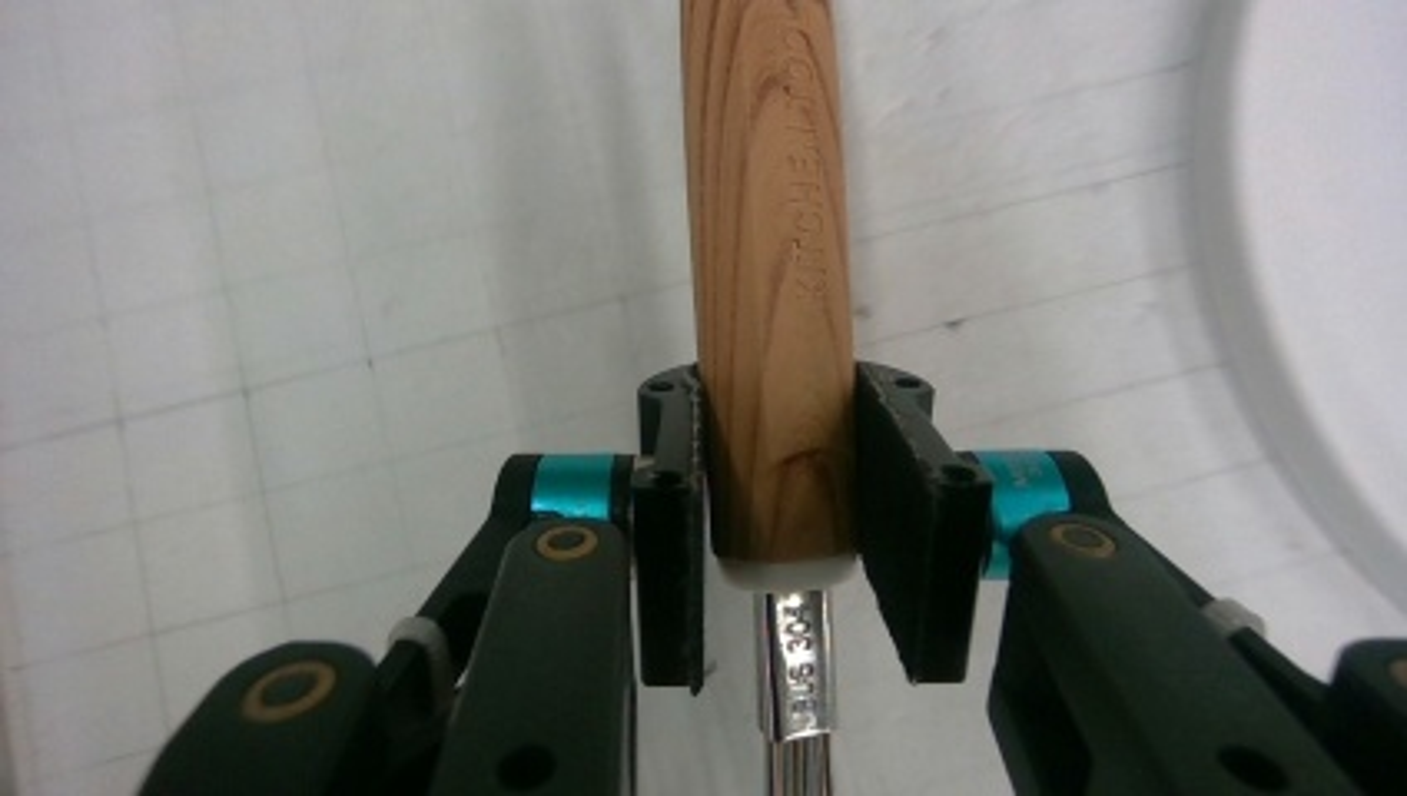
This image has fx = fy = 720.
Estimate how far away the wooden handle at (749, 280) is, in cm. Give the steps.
True size ≈ 2.0 cm
Endpoints: (694, 284), (847, 275)
Size in the image = √((847 - 694)² + (284 - 275)²) = 153 px
Depth = focal length × true size / size in the image = 720 × 2.0 / 153 = 9.4 cm
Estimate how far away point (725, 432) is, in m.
0.09
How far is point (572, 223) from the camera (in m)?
0.14
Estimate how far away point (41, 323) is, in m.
0.13
